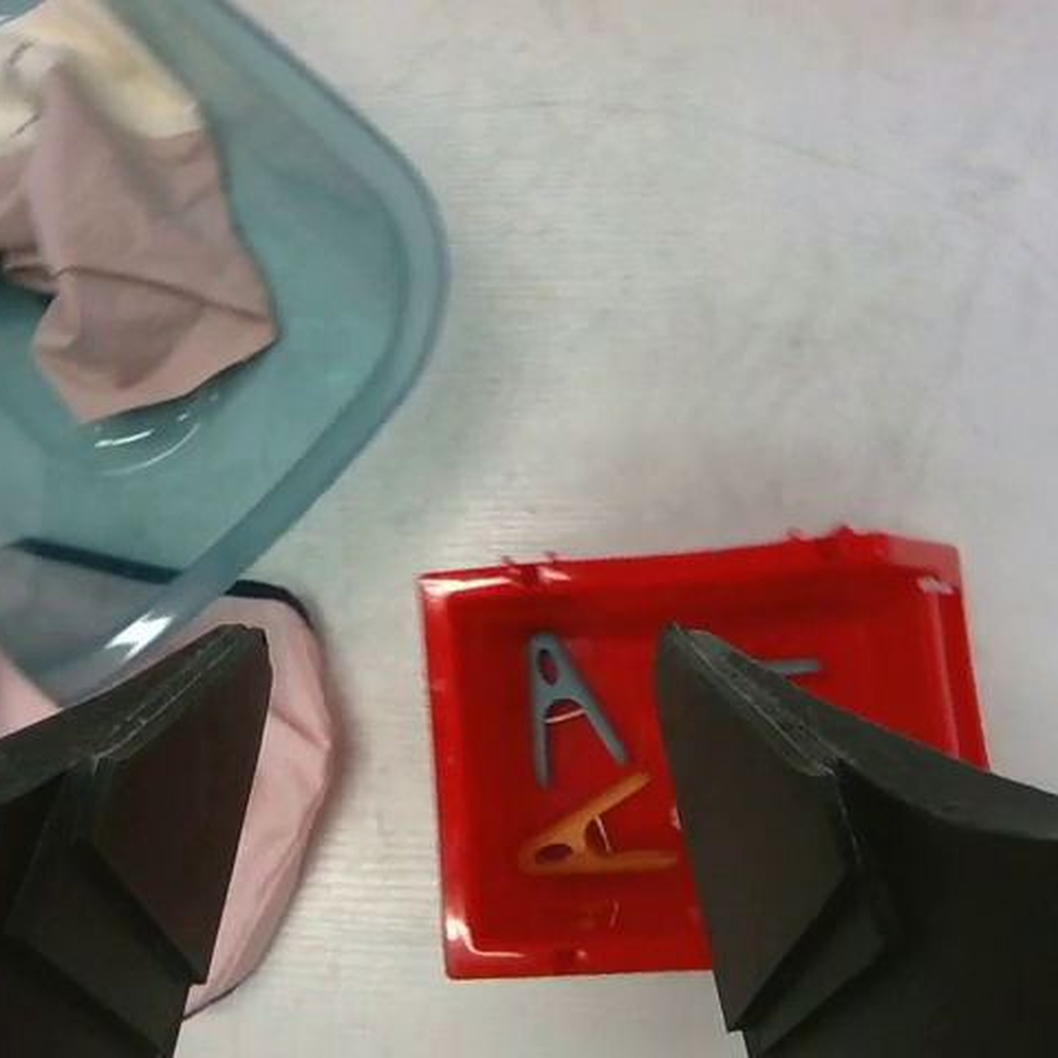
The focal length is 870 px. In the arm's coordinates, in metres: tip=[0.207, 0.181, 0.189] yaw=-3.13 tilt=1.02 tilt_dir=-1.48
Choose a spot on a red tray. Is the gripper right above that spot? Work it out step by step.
Red tray: pixel (488, 904)
Spot straight below the gripper: (509, 644)
Offset right in the picture ≈ -0.004 m
Offset up in the picture ≈ -0.077 m
Picture right, in the arm's axes = (cos(yaw), sin(yaw)) = (cos(-3.13), sin(-3.13)) = (-1.000, -0.012)
Picture up, in the arm's axes = (-sin(yaw), cos(yaw)) = (0.012, -1.000)
Move = offset right * picture right + offset up * picture up = -0.004 * (-1.000, -0.012) + (-0.077) * (0.012, -1.000) = (0.003, 0.077) m
New position = tip + move = (0.207, 0.181) + (0.003, 0.077) = (0.210, 0.258) m
Distance to move = sqrt(0.003^2 + 0.077^2) = 0.077 m
Lined up (within 0.02 m)? 0.077 >= 0.02, so no
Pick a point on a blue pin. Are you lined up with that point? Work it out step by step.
Blue pin: pixel (549, 702)
Spot straight below the gripper: (509, 644)
Offset right in the picture ≈ 0.014 m
Offset up in the picture ≈ -0.020 m
Picture right, in the arm's axes = (cos(yaw), sin(yaw)) = (cos(-3.13), sin(-3.13)) = (-1.000, -0.012)
Picture up, in the arm's axes = (-sin(yaw), cos(yaw)) = (0.012, -1.000)
Move = offset right * picture right + offset up * picture up = 0.014 * (-1.000, -0.012) + (-0.020) * (0.012, -1.000) = (-0.014, 0.020) m
New position = tip + move = (0.207, 0.181) + (-0.014, 0.020) = (0.193, 0.201) m
Distance to move = sqrt((-0.014)^2 + 0.020^2) = 0.024 m
Lined up (within 0.02 m)? 0.024 >= 0.02, so no
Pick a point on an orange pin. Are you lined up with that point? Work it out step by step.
Orange pin: pixel (587, 838)
Spot straight below the gripper: (509, 644)
Offset right in the picture ≈ 0.026 m
Offset up in the picture ≈ -0.069 m
Picture right, in the arm's axes = (cos(yaw), sin(yaw)) = (cos(-3.13), sin(-3.13)) = (-1.000, -0.012)
Picture up, in the arm's axes = (-sin(yaw), cos(yaw)) = (0.012, -1.000)
Move = offset right * picture right + offset up * picture up = 0.026 * (-1.000, -0.012) + (-0.069) * (0.012, -1.000) = (-0.027, 0.069) m
New position = tip + move = (0.207, 0.181) + (-0.027, 0.069) = (0.180, 0.250) m
Distance to move = sqrt((-0.027)^2 + 0.069^2) = 0.074 m
Lined up (within 0.02 m)? 0.074 >= 0.02, so no
